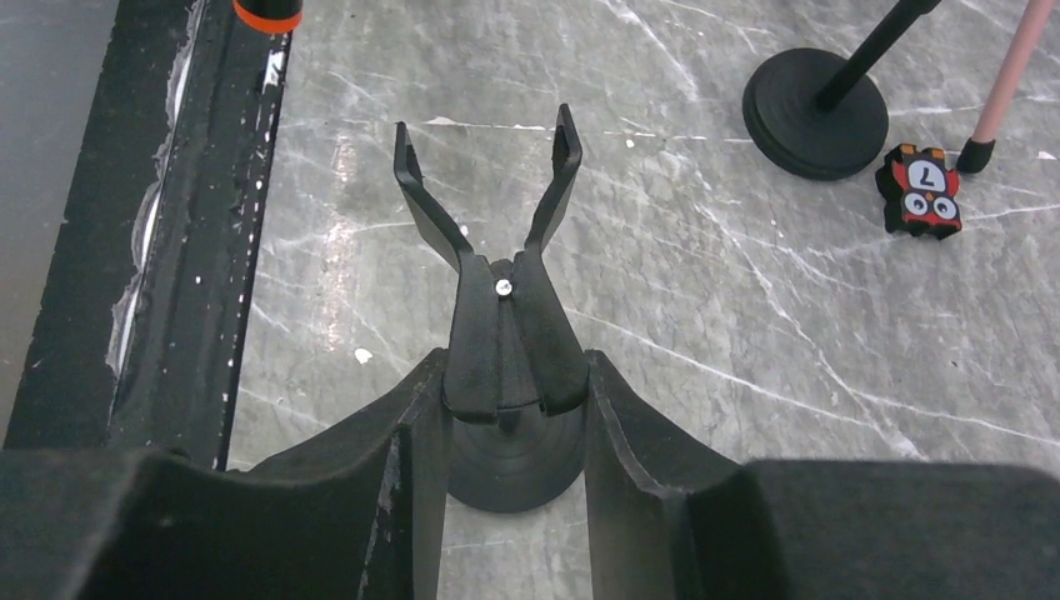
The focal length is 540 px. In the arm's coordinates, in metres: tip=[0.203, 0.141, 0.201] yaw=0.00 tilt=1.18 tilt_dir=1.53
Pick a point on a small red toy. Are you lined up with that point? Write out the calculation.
Small red toy: at (918, 186)
Spot straight below the gripper: (518, 365)
Gap right in the picture ~ 0.310 m
Gap up in the picture ~ 0.177 m
Picture right, in the arm's axes = (cos(yaw), sin(yaw)) = (cos(0.00), sin(0.00)) = (1.000, 0.000)
Picture up, in the arm's axes = (-sin(yaw), cos(yaw)) = (0.000, 1.000)
Move = gap right * picture right + gap up * picture up = 0.310 * (1.000, 0.000) + 0.177 * (0.000, 1.000) = (0.310, 0.177) m
Target = tip + move = (0.203, 0.141) + (0.310, 0.177) = (0.513, 0.318) m
Length of the move = sqrt(0.310**2 + 0.177**2) = 0.357 m
Lined up (within 0.02 m)? 0.357 >= 0.02, so no
